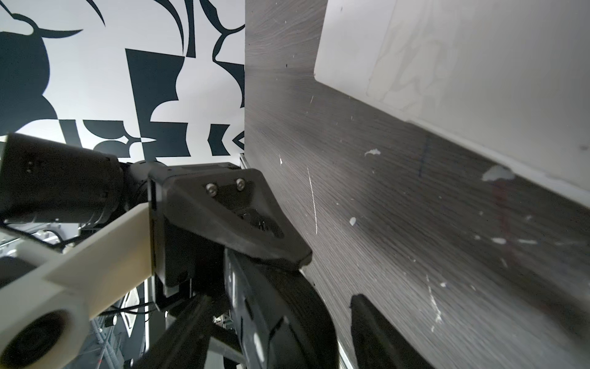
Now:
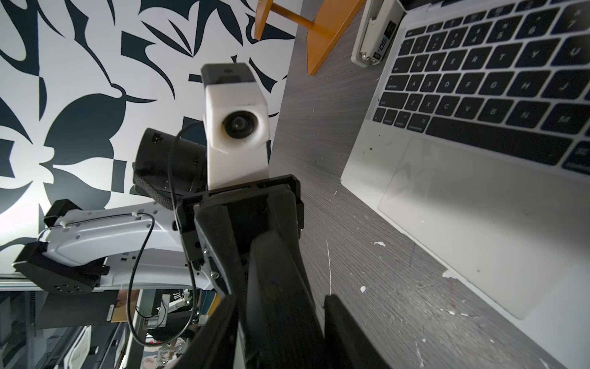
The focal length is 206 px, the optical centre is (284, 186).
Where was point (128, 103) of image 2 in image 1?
[46, 41]
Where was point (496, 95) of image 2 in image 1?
out of view
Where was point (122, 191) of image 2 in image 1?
hidden
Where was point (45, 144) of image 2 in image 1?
out of view
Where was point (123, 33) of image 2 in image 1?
out of view
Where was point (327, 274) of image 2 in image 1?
[311, 208]
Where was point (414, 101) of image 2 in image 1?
out of view
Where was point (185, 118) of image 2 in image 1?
[128, 50]
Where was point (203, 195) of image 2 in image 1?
moved
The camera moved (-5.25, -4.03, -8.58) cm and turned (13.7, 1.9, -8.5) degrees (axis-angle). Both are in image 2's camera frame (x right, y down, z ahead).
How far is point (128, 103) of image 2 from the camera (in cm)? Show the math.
Same point in image 1: (46, 41)
Lens distortion: small, but non-square pixels can throw off triangulation
Depth ≈ 59.1 cm
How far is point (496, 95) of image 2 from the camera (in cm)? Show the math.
Same point in image 1: out of view, so can't triangulate
Depth ≈ 16.2 cm
